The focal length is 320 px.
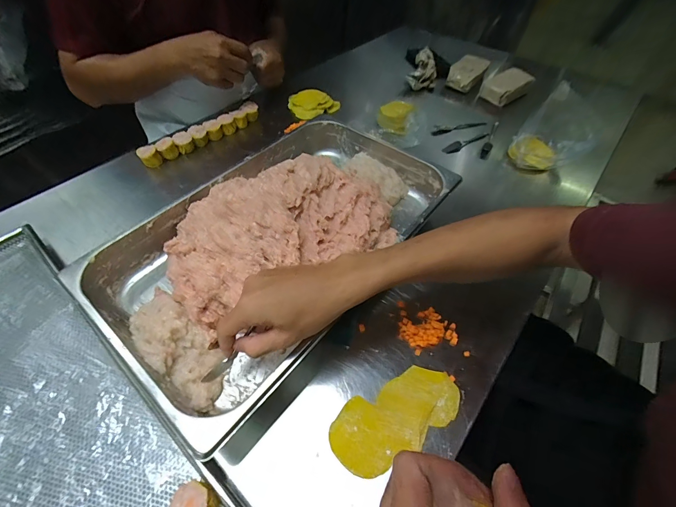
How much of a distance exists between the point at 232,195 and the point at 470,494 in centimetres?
44.5

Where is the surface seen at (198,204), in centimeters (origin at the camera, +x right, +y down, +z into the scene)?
(-20.9, -7.4, 48.0)

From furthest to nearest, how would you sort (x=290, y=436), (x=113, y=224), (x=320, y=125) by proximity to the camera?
(x=320, y=125)
(x=113, y=224)
(x=290, y=436)

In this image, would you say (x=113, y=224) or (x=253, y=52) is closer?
(x=113, y=224)

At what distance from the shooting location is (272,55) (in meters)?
0.761

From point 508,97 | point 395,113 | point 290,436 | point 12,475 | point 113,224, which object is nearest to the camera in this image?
point 12,475

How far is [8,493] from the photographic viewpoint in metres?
0.329

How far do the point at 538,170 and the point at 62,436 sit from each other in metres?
0.888

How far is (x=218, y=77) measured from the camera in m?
0.703

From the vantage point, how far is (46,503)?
326 mm

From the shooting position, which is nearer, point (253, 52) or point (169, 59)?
point (169, 59)

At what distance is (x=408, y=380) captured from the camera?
40.3 cm

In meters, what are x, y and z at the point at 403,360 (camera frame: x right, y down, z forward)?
(0.086, 0.141, 0.419)

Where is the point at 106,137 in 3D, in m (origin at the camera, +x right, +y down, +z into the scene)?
(-0.803, -0.402, 1.113)

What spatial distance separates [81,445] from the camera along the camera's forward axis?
35.5cm

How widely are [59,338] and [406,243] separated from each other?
1.521 ft

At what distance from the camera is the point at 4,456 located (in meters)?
0.348

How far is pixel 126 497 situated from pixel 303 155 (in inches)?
20.10

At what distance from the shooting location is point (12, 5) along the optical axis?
1154mm

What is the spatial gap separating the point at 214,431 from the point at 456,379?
28.6 cm

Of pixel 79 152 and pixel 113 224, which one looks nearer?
pixel 113 224

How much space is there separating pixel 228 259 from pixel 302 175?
18.1cm

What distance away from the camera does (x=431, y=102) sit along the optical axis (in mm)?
950
